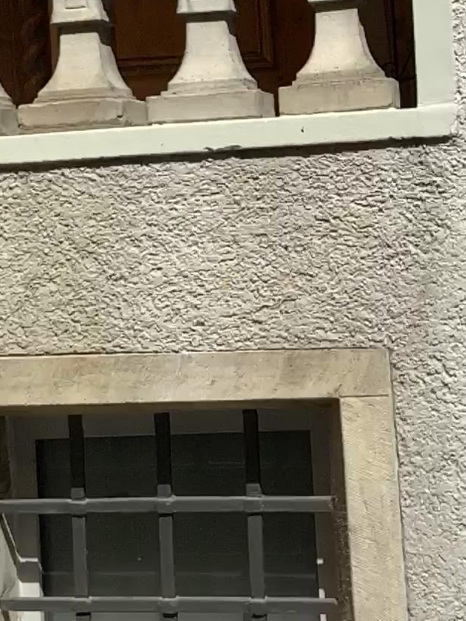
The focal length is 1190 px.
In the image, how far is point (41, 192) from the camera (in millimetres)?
2474

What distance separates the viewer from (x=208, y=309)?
7.92 ft

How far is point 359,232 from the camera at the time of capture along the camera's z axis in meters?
2.32

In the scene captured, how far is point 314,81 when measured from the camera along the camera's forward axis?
95.2 inches

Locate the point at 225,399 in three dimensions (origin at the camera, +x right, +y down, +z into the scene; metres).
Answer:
(-0.01, 0.17, 2.42)

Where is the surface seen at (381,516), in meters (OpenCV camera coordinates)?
(0.29, 0.40, 2.36)

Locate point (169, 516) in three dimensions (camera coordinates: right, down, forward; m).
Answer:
(-0.13, 0.44, 2.67)

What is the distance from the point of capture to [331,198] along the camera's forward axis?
2.33 meters

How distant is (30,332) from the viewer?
8.22 ft

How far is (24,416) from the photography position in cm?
268

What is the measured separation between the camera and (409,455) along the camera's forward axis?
7.67 feet

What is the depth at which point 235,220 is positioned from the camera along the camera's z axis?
2.38 metres
